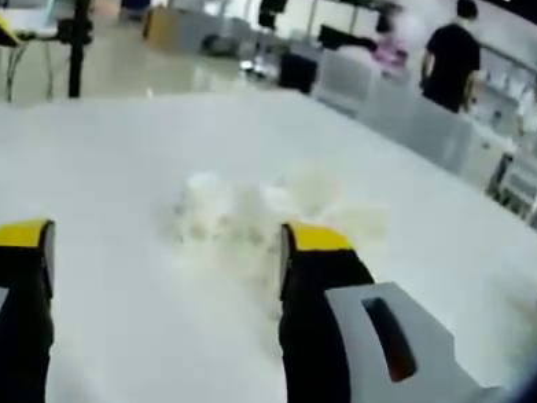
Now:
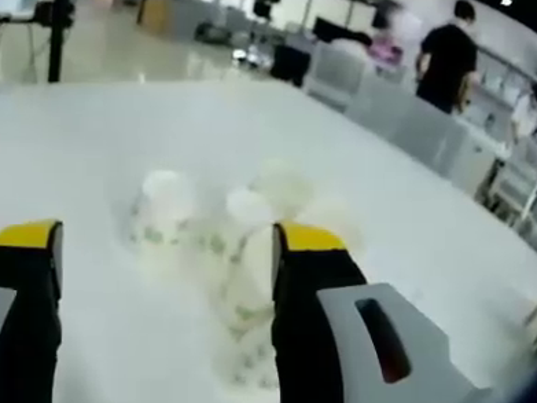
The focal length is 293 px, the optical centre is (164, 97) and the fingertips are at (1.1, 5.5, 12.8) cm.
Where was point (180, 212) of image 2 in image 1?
[222, 209]
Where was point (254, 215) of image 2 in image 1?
[289, 209]
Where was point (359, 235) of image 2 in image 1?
[380, 226]
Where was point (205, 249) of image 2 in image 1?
[243, 243]
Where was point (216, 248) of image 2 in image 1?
[254, 240]
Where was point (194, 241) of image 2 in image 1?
[233, 236]
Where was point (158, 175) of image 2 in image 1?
[200, 177]
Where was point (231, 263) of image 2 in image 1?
[269, 254]
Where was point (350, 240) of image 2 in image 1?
[368, 236]
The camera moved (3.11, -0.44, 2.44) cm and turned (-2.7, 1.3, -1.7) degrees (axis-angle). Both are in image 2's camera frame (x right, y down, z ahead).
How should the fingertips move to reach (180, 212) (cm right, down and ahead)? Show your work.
Same point in image 1: (222, 209)
Lens distortion: too large to triangulate
Depth by eye ≈ 23.1 cm
Right of the camera ≈ 1.3 cm
Down from the camera ≈ 9.6 cm
Offset = (right, down, depth) - fingertips = (1.3, 9.6, 23.1) - (1.1, 5.5, 12.8) = (0.2, 4.1, 10.3) cm
Would the fingertips close on that exact spot? no
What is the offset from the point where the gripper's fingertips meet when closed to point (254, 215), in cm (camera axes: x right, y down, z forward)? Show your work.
Same point in image 1: (289, 209)
Lens distortion: too large to triangulate
Depth by eye ≈ 23.2 cm
Right of the camera ≈ 7.9 cm
Down from the camera ≈ 10.3 cm
Offset = (right, down, depth) - fingertips = (7.9, 10.3, 23.2) - (1.1, 5.5, 12.8) = (6.8, 4.8, 10.4) cm
Would the fingertips close on that exact spot? no
